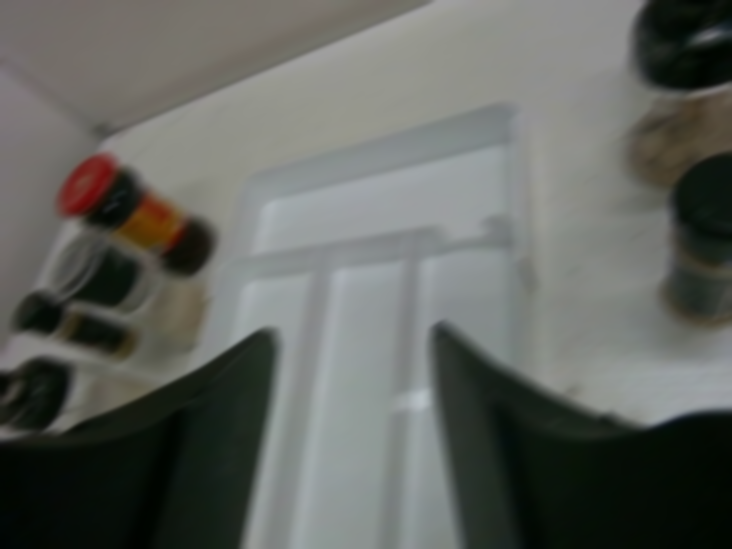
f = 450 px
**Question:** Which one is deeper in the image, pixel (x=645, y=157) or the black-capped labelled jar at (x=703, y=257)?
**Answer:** Pixel (x=645, y=157).

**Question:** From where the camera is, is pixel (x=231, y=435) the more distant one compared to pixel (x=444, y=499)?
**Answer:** No.

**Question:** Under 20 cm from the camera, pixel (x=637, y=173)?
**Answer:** No.

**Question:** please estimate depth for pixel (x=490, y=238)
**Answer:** 32 cm.

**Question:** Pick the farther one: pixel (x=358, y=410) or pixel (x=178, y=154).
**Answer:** Pixel (x=178, y=154).

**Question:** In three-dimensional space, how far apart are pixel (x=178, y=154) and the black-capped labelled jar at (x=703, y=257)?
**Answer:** 61 cm.

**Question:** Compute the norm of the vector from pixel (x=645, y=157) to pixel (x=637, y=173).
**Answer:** 2 cm.

